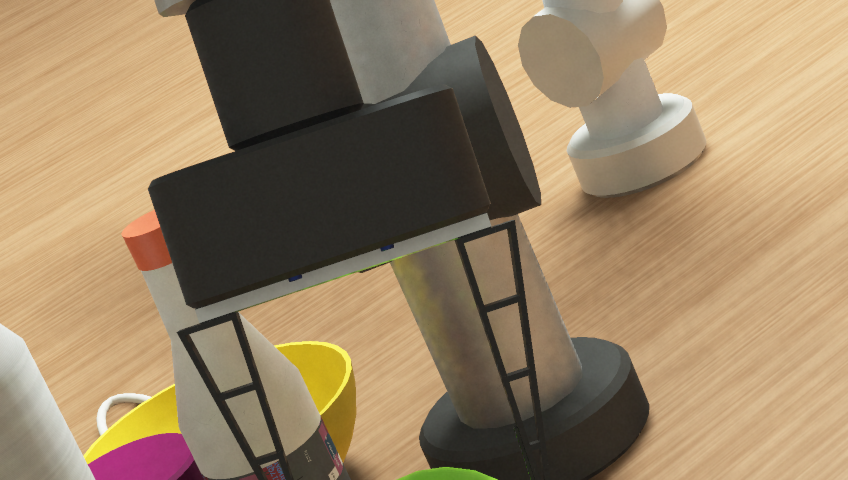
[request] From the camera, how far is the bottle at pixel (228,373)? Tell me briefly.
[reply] The bottle at pixel (228,373) lies at roughly 1.000 metres from the camera.
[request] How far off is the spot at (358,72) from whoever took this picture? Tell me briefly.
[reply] Along the camera's viewing axis, the spot at (358,72) is 1.100 metres out.
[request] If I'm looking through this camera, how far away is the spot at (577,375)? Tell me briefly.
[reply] The depth of the spot at (577,375) is 1.156 metres.
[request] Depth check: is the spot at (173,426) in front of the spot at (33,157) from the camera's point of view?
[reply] yes
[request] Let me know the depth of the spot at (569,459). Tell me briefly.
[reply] Seen from the camera, the spot at (569,459) lies at a depth of 1.124 metres.
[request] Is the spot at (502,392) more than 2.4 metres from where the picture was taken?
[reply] no
